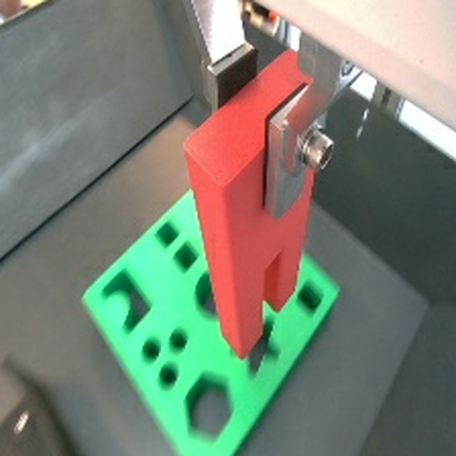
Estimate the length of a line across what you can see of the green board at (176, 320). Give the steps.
Real span: about 24.0 cm
Edge pixels: (106, 273), (278, 389)
Span in pixels = sqrt((278 - 106)^2 + (389 - 273)^2) = 207 px
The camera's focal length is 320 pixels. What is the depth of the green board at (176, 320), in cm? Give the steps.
Depth = focal length * real span / span in pixels = 320 * 24.0 / 207 = 37.1 cm
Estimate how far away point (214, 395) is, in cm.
39.0
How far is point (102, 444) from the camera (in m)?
0.37
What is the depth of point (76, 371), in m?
0.41
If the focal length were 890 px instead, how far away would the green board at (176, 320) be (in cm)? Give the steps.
Depth = focal length * real span / span in pixels = 890 * 24.0 / 207 = 103.2 cm
